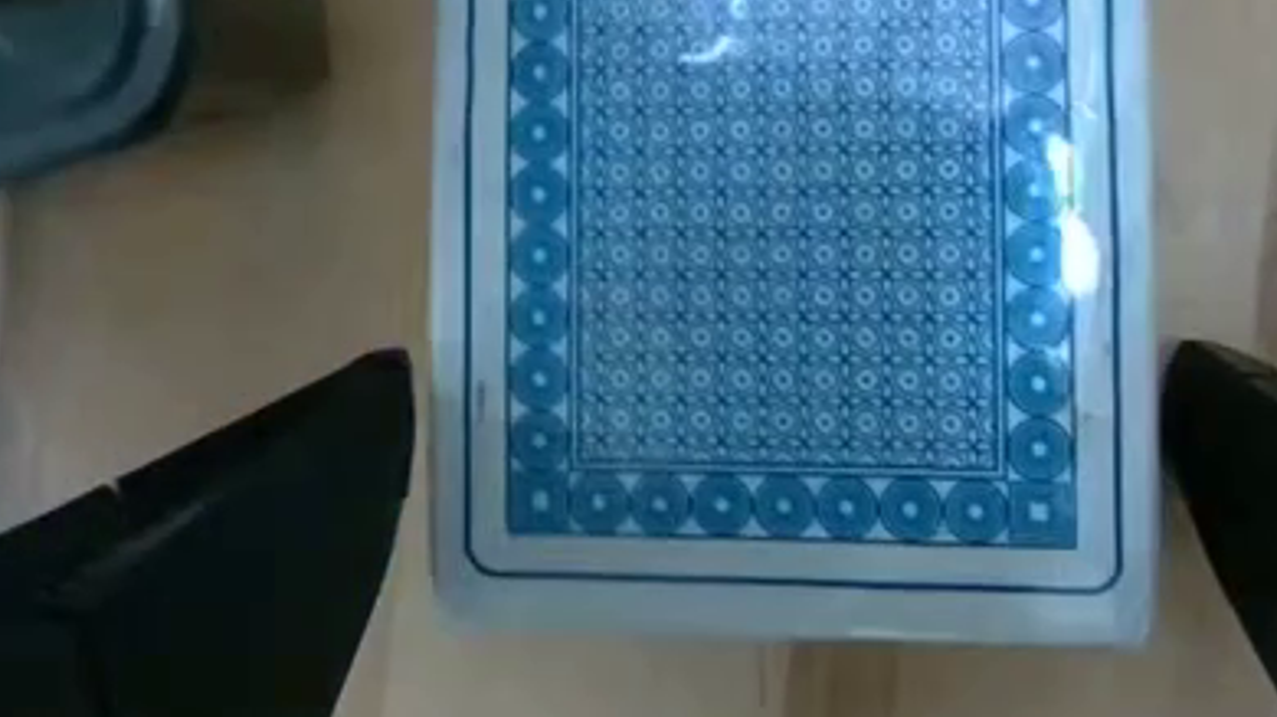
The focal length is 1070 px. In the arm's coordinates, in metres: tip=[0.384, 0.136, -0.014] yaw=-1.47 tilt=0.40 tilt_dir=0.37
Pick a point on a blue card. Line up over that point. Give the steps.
Blue card: pixel (794, 315)
Where the gripper would land: (801, 392)
Error right in the image ≈ 0.000 m
Error up in the image ≈ 0.009 m
Image right, in the arm's axes = (cos(yaw), sin(yaw)) = (cos(-1.47), sin(-1.47)) = (0.101, -0.995)
Image up, in the arm's axes = (-sin(yaw), cos(yaw)) = (0.995, 0.101)
Move = error right · image right + error up · image up = 0.000 · (0.101, -0.995) + 0.009 · (0.995, 0.101) = (0.009, 0.001) m
Goal = tip + move = (0.384, 0.136) + (0.009, 0.001) = (0.393, 0.137) m
Distance to move = √(0.009² + 0.001²) = 0.009 m
Already lined up (within 0.02 m)? 0.009 < 0.02, so yes
